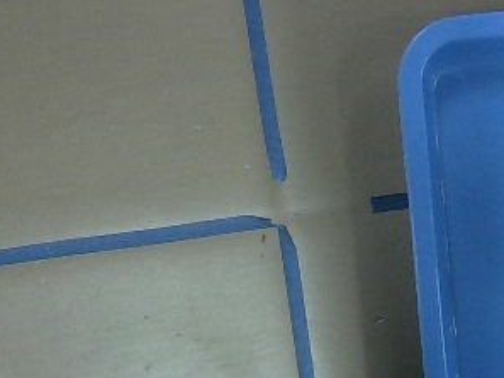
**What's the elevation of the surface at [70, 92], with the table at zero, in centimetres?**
0.0 centimetres.

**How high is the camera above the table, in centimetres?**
50.3 centimetres.

